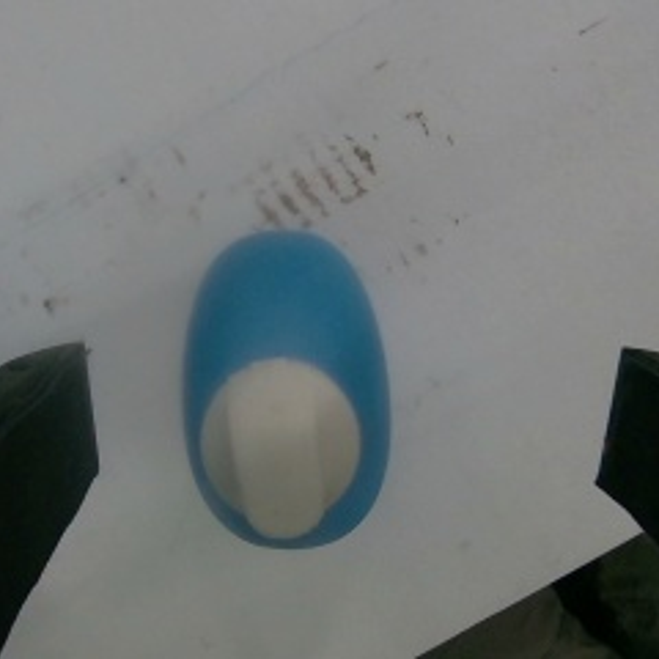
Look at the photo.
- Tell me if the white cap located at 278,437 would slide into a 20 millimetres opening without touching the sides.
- No.
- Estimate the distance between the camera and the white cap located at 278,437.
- Approx. 116 millimetres.
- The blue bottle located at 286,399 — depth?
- Approx. 119 millimetres.
